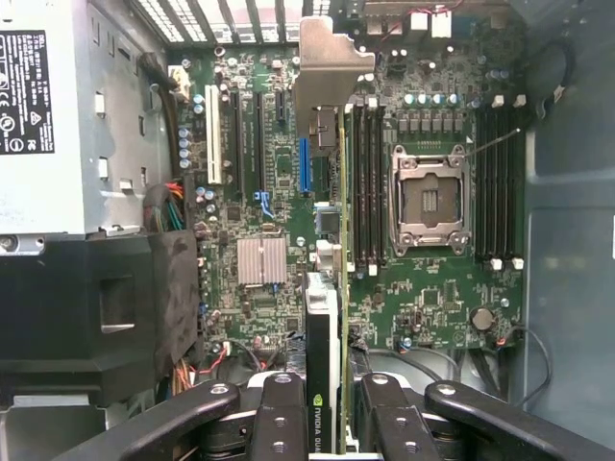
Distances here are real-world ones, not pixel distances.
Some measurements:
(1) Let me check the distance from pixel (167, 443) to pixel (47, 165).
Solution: 7.3 inches
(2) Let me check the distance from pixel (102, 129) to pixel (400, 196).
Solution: 9.6 inches
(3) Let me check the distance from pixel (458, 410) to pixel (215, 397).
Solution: 2.4 inches
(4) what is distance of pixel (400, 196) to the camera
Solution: 13.7 inches
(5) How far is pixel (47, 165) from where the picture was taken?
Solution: 8.0 inches
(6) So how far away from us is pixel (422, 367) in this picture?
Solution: 12.7 inches
